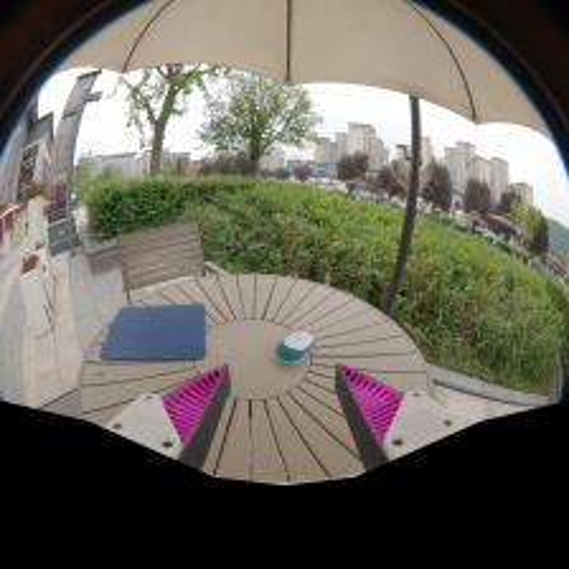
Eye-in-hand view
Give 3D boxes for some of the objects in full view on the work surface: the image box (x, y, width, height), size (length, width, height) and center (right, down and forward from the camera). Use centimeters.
1. teal and white computer mouse: [277, 330, 38, 33], [8.0, 4.9, 3.0], [2.5, 12.9, 43.8] cm

